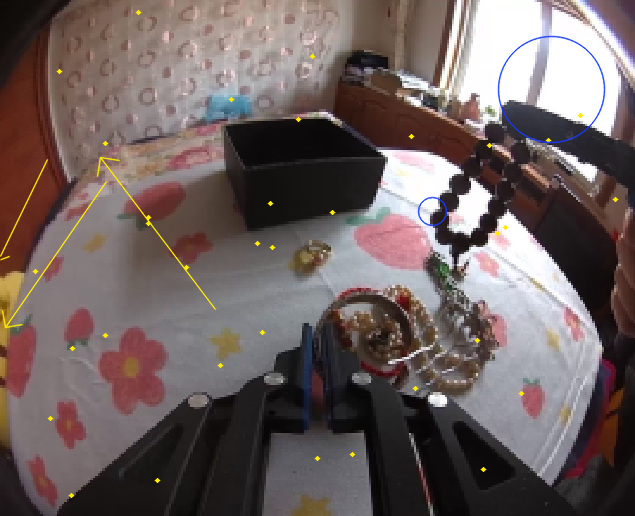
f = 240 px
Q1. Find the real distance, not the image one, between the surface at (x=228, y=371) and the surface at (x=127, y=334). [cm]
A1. roughly 7.7cm

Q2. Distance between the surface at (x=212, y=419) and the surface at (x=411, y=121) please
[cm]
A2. roughly 172.8cm

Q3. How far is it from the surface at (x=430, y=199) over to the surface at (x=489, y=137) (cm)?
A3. roughly 18.6cm

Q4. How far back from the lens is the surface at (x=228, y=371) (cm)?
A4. roughly 12.1cm

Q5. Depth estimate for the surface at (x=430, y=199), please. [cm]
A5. roughly 27.2cm

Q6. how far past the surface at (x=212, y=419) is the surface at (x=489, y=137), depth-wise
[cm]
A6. roughly 3.2cm

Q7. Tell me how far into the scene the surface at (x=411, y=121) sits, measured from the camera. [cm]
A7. roughly 129.7cm

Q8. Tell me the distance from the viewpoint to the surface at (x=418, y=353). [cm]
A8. roughly 13.8cm

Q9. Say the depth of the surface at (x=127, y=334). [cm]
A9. roughly 12.1cm

